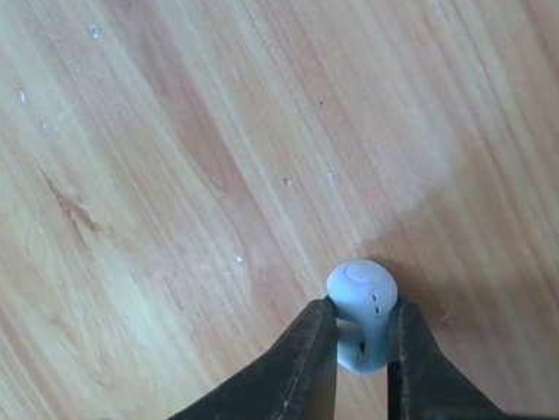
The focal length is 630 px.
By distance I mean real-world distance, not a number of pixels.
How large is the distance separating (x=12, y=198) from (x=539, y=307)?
0.570 ft

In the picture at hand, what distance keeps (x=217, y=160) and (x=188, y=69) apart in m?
0.02

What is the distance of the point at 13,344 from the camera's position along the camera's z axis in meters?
0.26

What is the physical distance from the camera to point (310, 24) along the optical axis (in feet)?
0.45

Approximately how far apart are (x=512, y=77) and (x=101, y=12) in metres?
0.11

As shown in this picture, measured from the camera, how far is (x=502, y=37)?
0.372 feet

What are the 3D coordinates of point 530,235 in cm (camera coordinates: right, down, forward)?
(5.2, 0.5, 12.4)

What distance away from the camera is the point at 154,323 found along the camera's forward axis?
8.19 inches

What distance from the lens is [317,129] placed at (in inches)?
5.70

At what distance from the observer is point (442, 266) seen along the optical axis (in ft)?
0.46

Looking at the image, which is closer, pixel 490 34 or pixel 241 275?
pixel 490 34

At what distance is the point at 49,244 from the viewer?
0.22 m

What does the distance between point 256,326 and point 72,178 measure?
0.07 metres

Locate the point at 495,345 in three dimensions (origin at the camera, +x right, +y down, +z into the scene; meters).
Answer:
(0.050, 0.031, 0.139)

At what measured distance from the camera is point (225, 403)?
0.09 meters

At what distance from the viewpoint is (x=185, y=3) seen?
15.3 cm

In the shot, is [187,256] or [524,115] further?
[187,256]

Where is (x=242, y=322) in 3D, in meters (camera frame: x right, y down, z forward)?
(-0.010, 0.032, 0.184)

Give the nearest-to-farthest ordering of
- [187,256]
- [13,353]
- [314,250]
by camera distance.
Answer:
[314,250], [187,256], [13,353]

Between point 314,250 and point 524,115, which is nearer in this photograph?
point 524,115

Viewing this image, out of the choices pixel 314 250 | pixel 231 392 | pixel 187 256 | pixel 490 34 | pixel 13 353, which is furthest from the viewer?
pixel 13 353

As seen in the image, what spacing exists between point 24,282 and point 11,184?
0.04 meters
